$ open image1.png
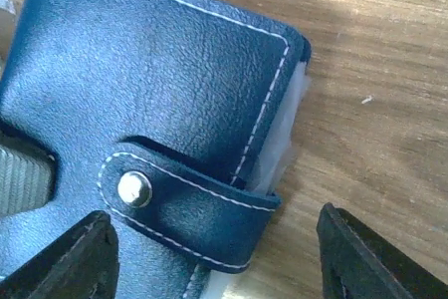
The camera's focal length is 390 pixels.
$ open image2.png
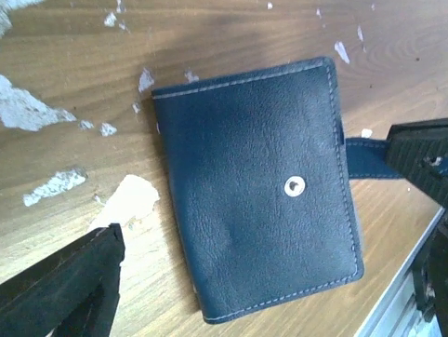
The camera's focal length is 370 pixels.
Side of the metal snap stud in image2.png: right.
